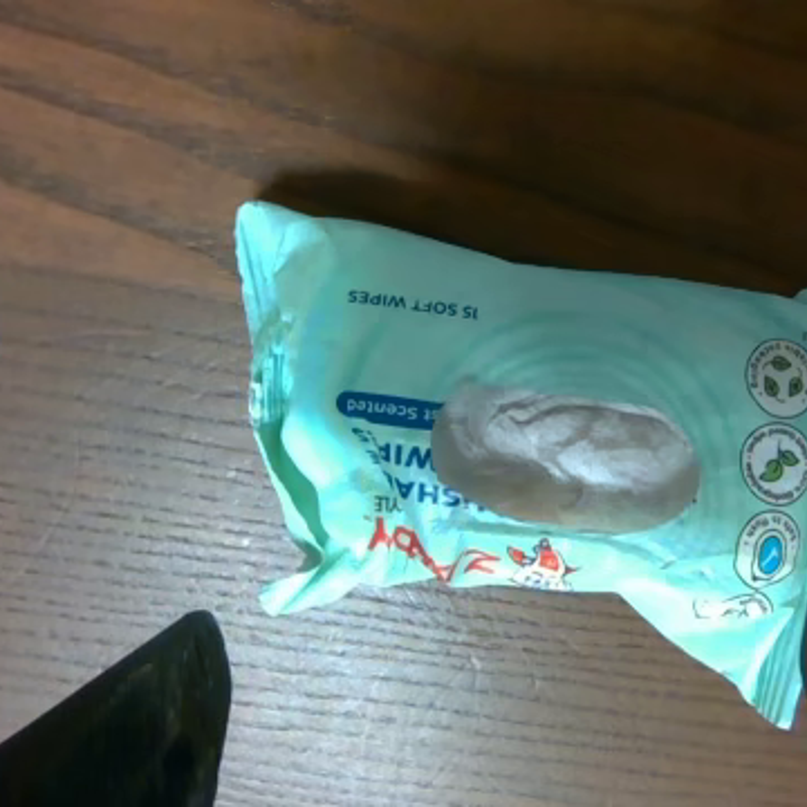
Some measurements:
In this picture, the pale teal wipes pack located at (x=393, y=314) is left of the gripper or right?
left
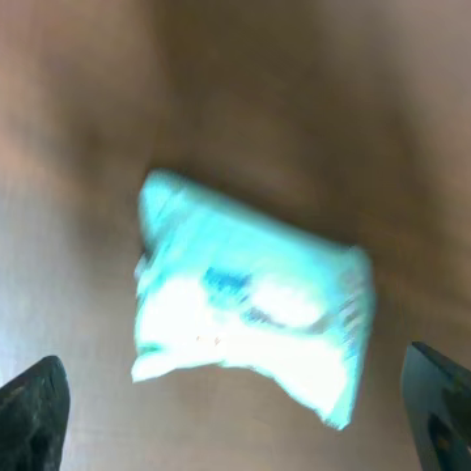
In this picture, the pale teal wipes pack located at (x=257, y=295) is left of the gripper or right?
right
